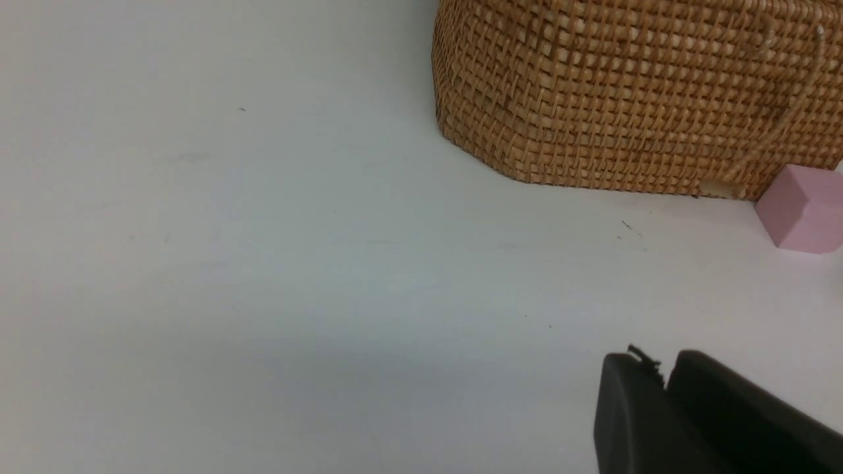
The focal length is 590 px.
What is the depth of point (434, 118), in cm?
36.5
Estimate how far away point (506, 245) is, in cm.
29.8
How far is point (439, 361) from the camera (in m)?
0.242
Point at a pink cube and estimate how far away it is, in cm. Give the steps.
Pixel: (800, 205)
Edges: (799, 166), (799, 250)
Apparent size = 250 − 166 = 84 px
Real size ≈ 4.7 cm
Distance = focal length × real size ÷ apparent size = 590 × 4.7 ÷ 84 = 33.0 cm
